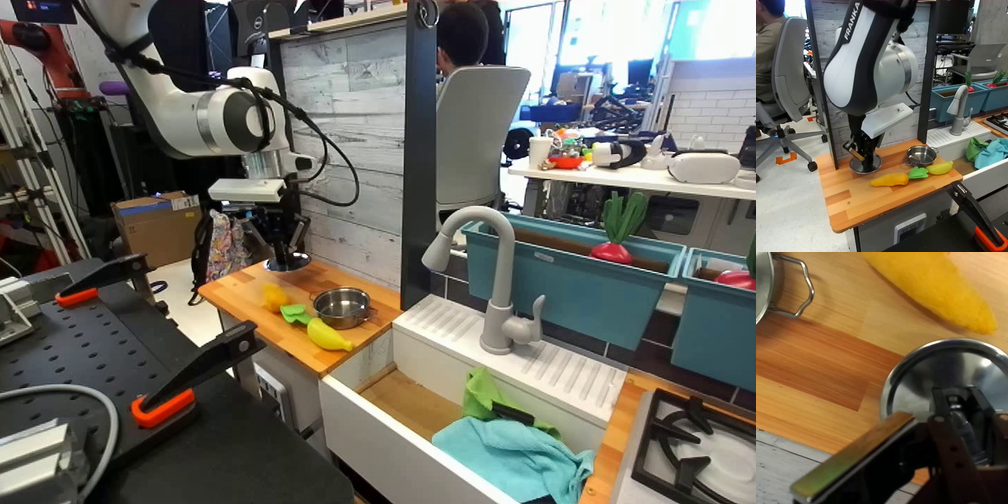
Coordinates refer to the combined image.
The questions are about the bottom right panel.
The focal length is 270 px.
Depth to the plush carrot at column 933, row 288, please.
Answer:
183 mm
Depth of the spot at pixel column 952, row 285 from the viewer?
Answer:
181 mm
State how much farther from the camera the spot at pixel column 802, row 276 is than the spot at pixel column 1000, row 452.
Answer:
112 mm
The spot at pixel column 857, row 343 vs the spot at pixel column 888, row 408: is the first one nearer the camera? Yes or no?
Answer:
no
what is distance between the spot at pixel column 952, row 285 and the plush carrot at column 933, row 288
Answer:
13 mm
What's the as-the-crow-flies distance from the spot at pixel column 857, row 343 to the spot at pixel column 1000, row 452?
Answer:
154 mm
